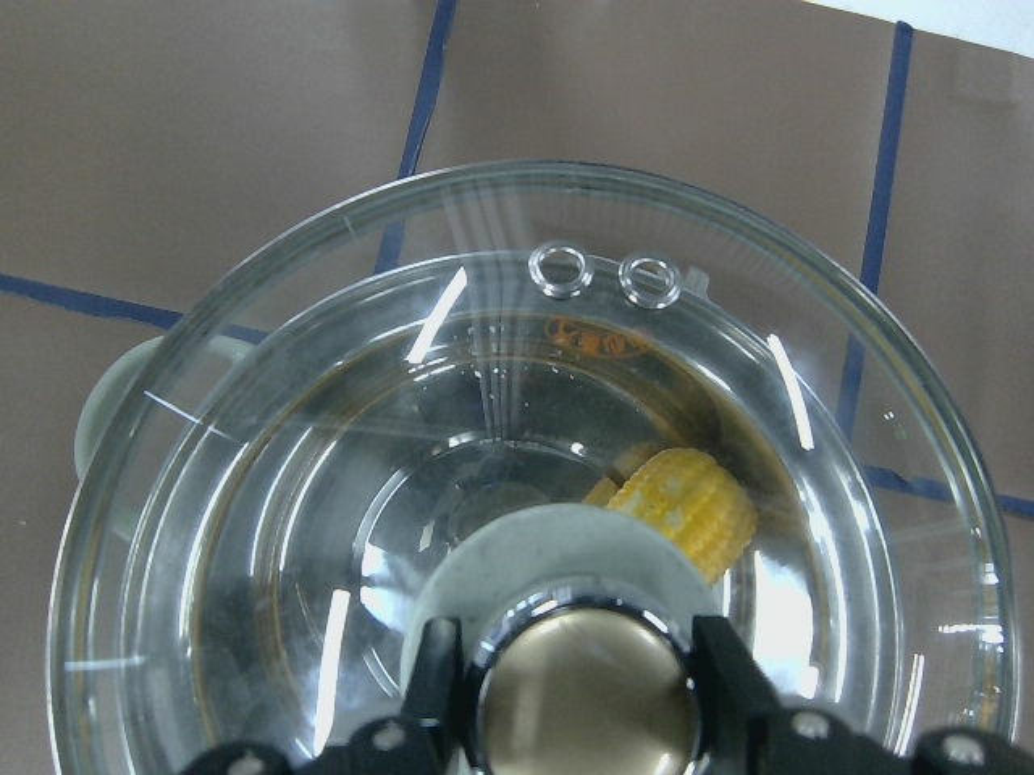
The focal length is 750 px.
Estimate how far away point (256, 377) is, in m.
0.191
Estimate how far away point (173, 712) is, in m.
0.189
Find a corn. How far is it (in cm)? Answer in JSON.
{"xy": [689, 499], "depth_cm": 23.9}
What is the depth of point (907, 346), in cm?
19.2
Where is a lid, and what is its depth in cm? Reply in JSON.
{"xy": [810, 418], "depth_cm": 20.9}
